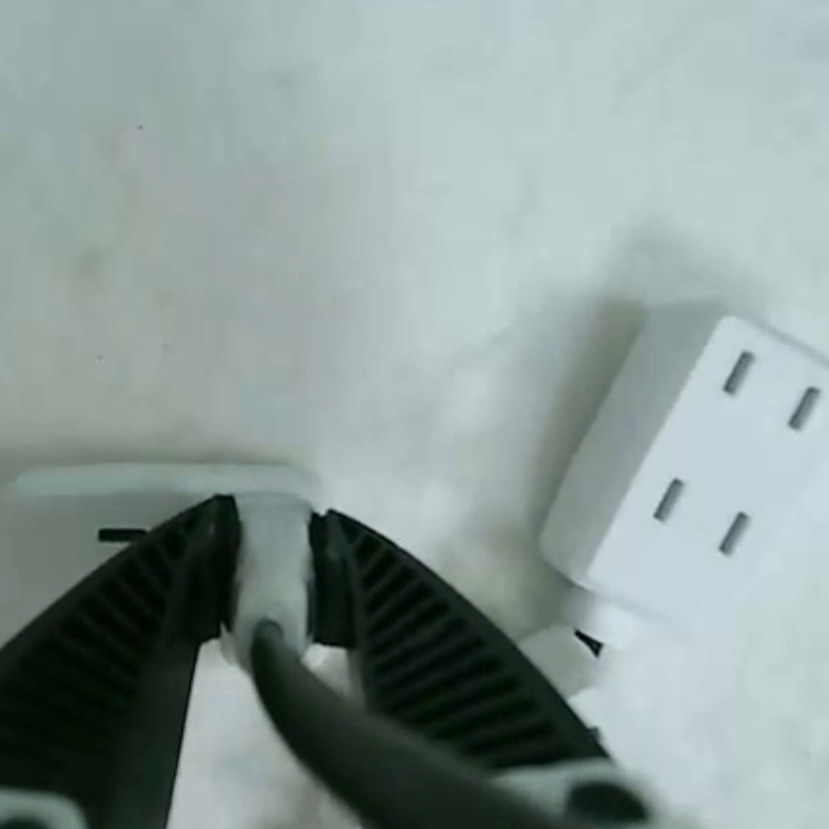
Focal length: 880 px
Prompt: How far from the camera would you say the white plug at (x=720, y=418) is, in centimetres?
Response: Looks like 13.4 centimetres.

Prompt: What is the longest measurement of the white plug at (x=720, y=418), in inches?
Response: About 2.1 inches.

